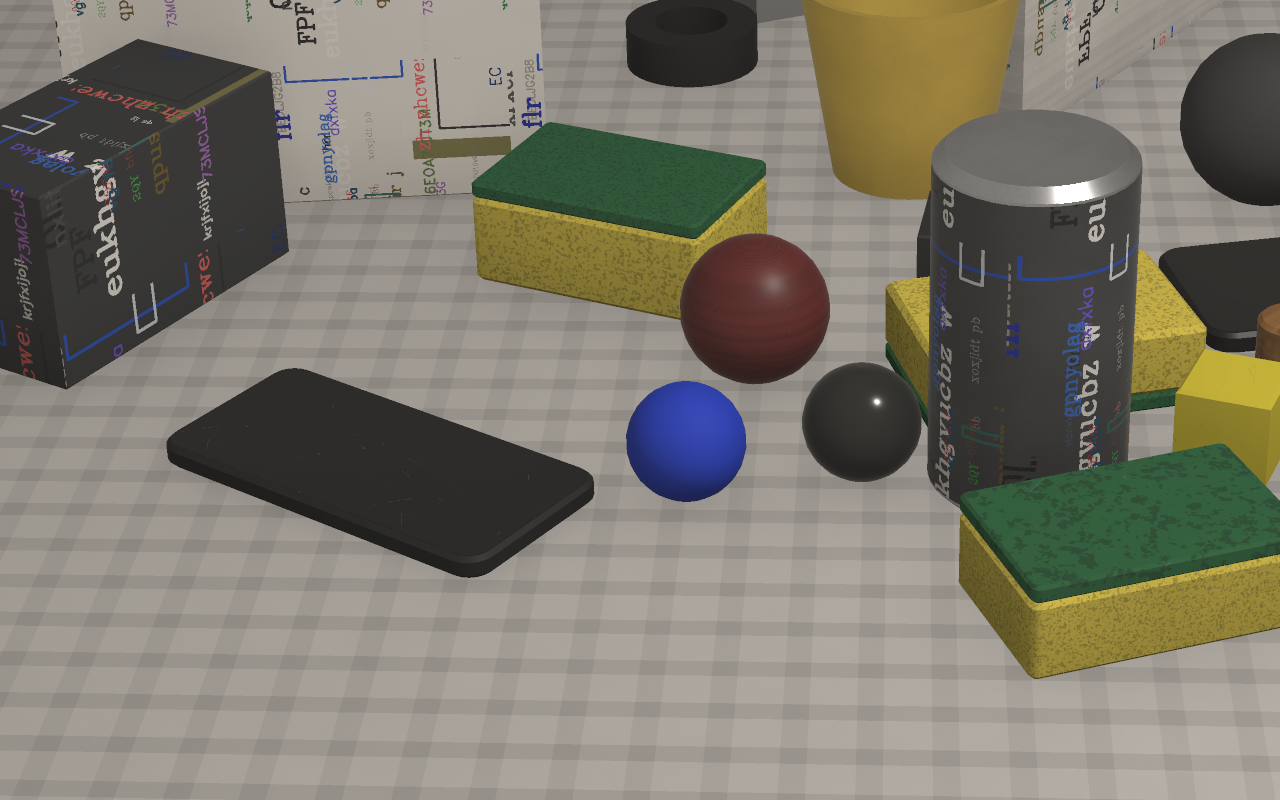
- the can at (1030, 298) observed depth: 961mm
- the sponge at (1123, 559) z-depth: 924mm
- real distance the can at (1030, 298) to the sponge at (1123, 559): 91mm
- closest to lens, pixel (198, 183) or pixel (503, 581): pixel (503, 581)
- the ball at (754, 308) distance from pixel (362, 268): 192mm
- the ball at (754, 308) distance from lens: 1062mm
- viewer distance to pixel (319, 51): 1207mm
